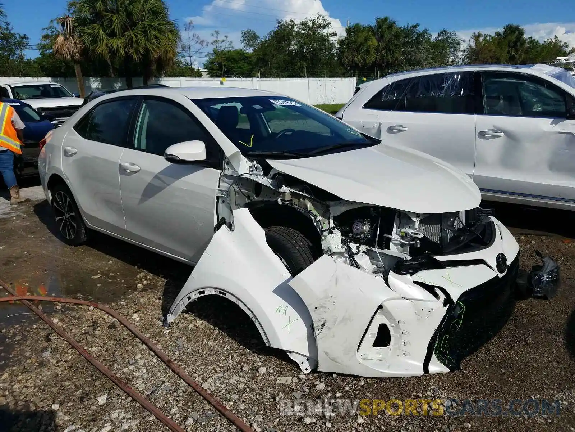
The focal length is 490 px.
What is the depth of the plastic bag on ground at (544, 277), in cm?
347.9
